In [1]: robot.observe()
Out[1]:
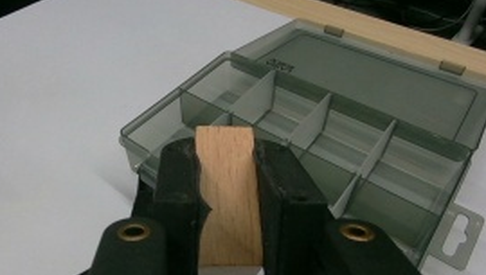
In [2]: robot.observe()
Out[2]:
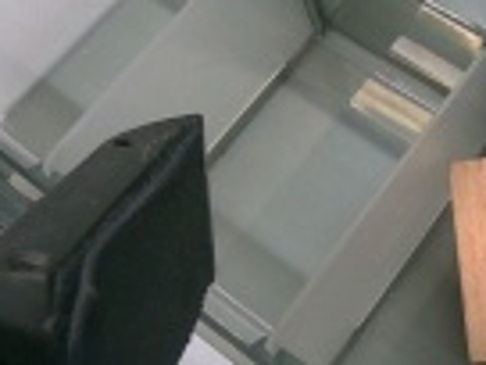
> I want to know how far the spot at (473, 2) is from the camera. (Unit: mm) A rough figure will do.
173 millimeters
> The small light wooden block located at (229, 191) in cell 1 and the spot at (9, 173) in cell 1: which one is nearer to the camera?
The small light wooden block located at (229, 191) in cell 1
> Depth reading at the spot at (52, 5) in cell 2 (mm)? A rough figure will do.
182 millimeters
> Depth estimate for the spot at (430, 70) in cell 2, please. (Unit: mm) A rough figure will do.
165 millimeters
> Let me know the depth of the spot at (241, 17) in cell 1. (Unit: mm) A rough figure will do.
466 millimeters
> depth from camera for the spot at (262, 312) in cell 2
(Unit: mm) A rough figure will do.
162 millimeters
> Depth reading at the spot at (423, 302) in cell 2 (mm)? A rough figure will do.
153 millimeters
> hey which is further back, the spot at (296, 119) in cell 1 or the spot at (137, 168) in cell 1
The spot at (296, 119) in cell 1
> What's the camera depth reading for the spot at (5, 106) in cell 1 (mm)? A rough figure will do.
339 millimeters
